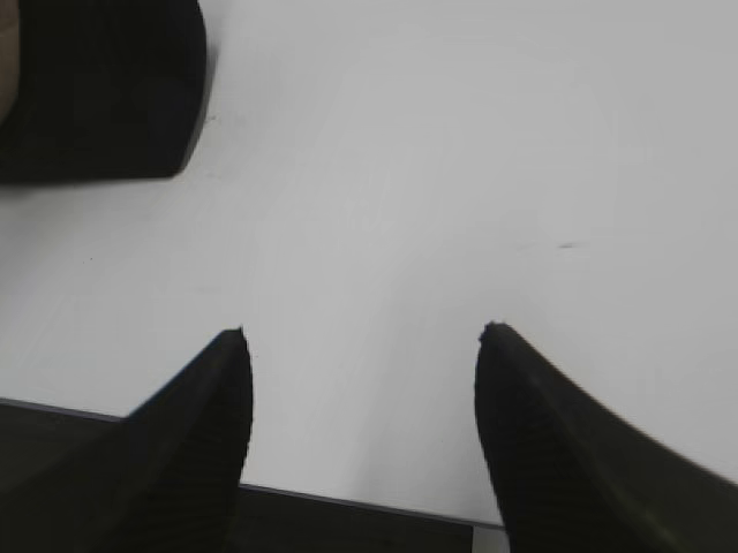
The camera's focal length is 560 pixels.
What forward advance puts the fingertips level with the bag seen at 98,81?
28.1 centimeters
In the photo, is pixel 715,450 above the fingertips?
no
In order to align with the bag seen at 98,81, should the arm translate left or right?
left
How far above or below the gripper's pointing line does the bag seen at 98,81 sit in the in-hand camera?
up 2.4 centimeters
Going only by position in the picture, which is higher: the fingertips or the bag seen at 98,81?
the bag seen at 98,81
